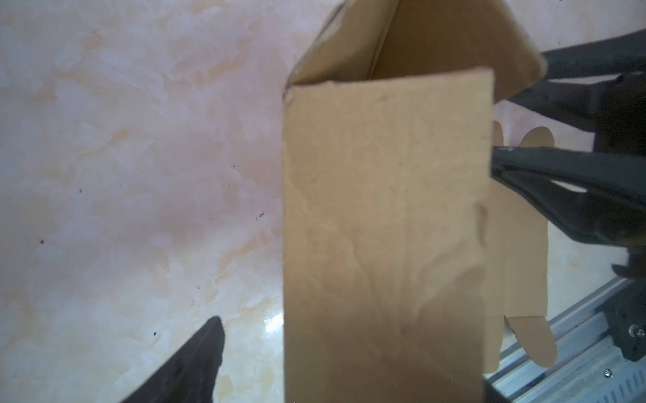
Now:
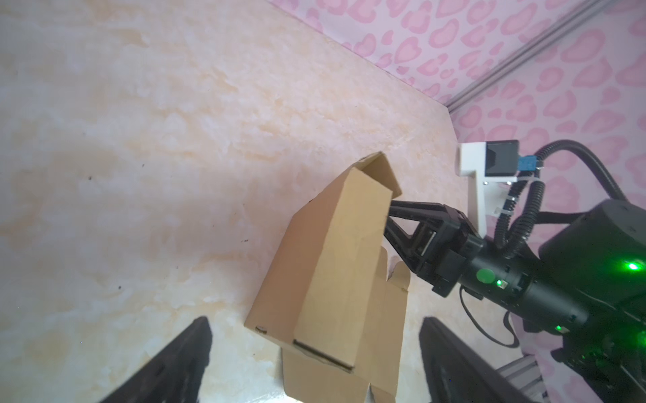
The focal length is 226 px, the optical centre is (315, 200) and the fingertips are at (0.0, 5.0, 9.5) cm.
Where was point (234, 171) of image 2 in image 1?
[195, 121]
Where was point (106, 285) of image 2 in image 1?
[141, 338]
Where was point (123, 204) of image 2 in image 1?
[95, 250]
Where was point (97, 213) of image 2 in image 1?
[79, 275]
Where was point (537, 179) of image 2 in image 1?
out of view
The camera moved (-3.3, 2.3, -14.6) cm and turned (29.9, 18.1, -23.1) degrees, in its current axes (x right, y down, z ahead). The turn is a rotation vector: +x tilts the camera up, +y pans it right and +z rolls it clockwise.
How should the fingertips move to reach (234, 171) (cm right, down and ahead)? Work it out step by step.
Same point in image 1: (195, 121)
Lens distortion: small
With the camera's turn undone = (195, 121) rotated by (-29.9, -18.1, 23.1) degrees = (128, 176)
Parallax in x = 128 - 234 = -106 px
Pixels from centre = 128 - 315 = -187 px
Depth = (focal length * move right - pixels from centre * move ahead) / parallax = (226 * (-3.3) - (-187) * (-14.6)) / (-106) = (-745.8 - 2730.2) / (-106) = -3476 / (-106) = 32.8 cm
Right of the camera: about -11.7 cm
Down from the camera: about -4.0 cm
From the fingertips = (right, down, depth) - fingertips = (-11.7, -4.0, 32.8) - (0.0, 5.0, 9.5) = (-11.7, -9.0, 23.3) cm
Is that point where the fingertips would close? no
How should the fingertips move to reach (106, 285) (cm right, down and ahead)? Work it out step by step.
Same point in image 1: (141, 338)
Lens distortion: small
With the camera's turn undone = (141, 338) rotated by (-29.9, -18.1, 23.1) degrees = (-487, 559)
Parallax in x = -487 - 106 = -593 px
Pixels from centre = -487 - 315 = -802 px
Depth = (focal length * move right - pixels from centre * move ahead) / parallax = (226 * (-3.3) - (-802) * (-14.6)) / (-593) = (-745.8 - 11709.2) / (-593) = -12455 / (-593) = 21.0 cm
Right of the camera: about -19.5 cm
Down from the camera: about 7.4 cm
From the fingertips = (right, down, depth) - fingertips = (-19.5, 7.4, 21.0) - (0.0, 5.0, 9.5) = (-19.5, 2.4, 11.5) cm
Is that point where the fingertips would close? no
